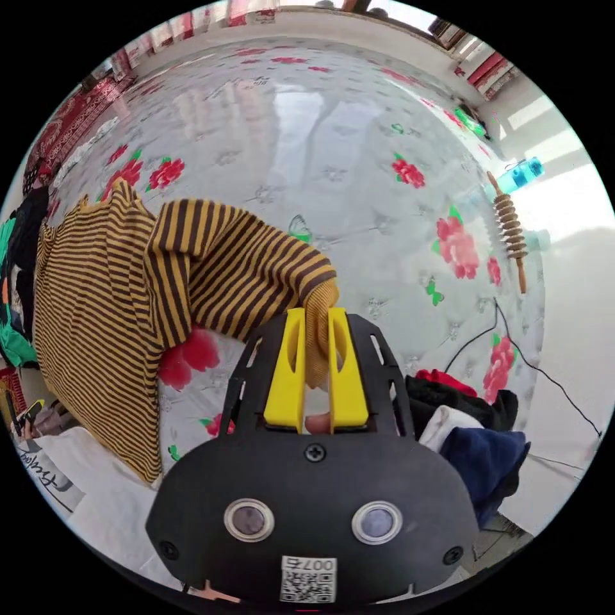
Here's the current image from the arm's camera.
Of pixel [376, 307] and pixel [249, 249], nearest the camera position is pixel [249, 249].
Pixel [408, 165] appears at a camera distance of 26.5 cm.
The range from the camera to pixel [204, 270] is 20.4 cm.
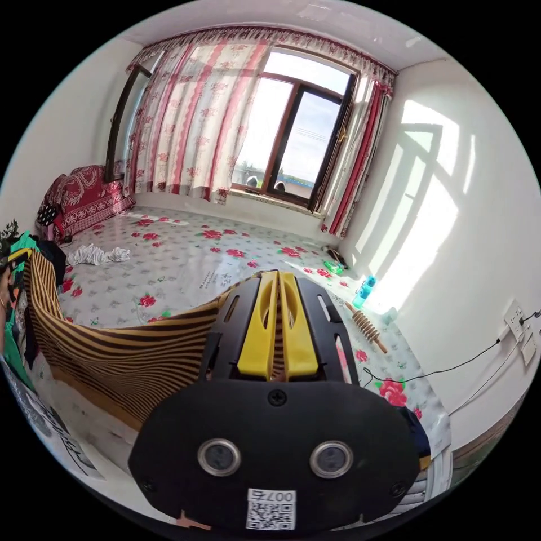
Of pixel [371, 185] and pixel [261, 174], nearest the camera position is pixel [371, 185].
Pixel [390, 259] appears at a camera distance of 100.8 cm.
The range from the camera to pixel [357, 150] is 113.4 cm.
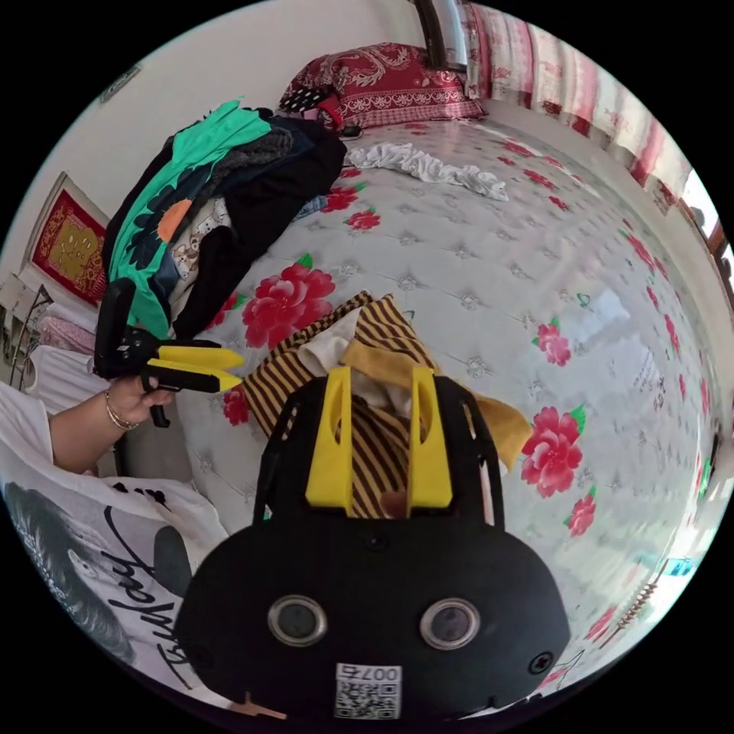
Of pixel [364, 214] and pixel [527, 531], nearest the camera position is pixel [527, 531].
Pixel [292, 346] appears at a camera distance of 30.5 cm.
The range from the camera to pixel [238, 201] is 34.8 cm.
